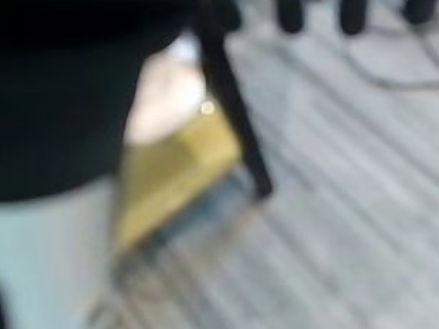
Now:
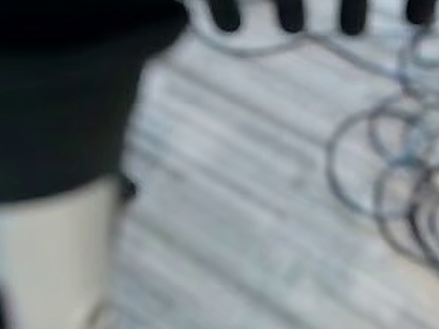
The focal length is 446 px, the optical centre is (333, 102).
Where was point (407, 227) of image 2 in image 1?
out of view
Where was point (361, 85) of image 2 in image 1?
out of view
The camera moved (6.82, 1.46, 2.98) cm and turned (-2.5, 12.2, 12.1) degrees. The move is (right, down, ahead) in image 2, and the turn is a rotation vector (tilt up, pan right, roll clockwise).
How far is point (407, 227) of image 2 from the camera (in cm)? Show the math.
In image 1: out of view, so can't triangulate
Estimated depth ≈ 62.0 cm
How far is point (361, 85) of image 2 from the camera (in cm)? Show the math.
In image 1: out of view, so can't triangulate
Estimated depth ≈ 75.0 cm
